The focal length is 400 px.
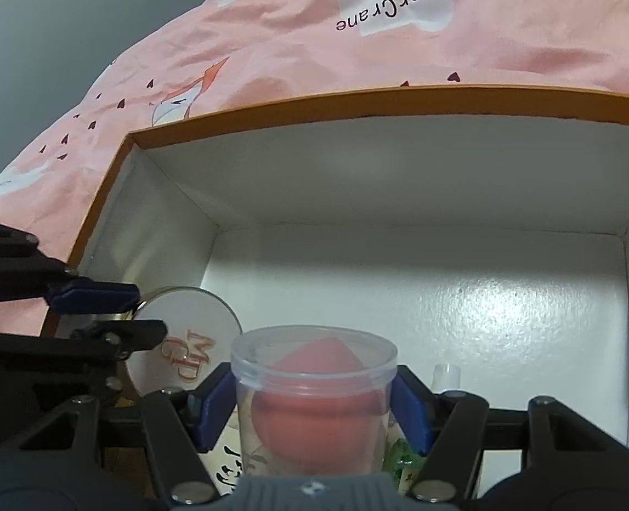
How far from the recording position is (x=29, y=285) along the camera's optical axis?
0.155 m

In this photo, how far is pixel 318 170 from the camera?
0.744ft

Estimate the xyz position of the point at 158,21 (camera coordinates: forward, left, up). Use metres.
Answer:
(1.404, 0.635, 0.964)

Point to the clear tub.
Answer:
[315,403]

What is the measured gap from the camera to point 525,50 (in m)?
0.296

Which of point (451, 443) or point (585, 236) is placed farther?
point (585, 236)

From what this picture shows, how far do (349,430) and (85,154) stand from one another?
15.62 inches

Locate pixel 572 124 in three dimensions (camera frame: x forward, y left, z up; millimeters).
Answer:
(148, -112, 59)

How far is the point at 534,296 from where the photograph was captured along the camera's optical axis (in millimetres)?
212

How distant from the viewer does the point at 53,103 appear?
1133mm

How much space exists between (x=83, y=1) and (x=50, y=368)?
154.7 cm

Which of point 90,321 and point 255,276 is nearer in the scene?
point 90,321

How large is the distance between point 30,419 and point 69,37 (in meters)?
1.508

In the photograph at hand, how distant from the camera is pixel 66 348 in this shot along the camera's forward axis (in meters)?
0.131

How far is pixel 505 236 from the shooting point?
0.767ft

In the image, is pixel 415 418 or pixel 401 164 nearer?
pixel 415 418

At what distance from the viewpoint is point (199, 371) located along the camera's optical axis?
22.3cm

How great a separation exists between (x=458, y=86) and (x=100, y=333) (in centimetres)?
18.2
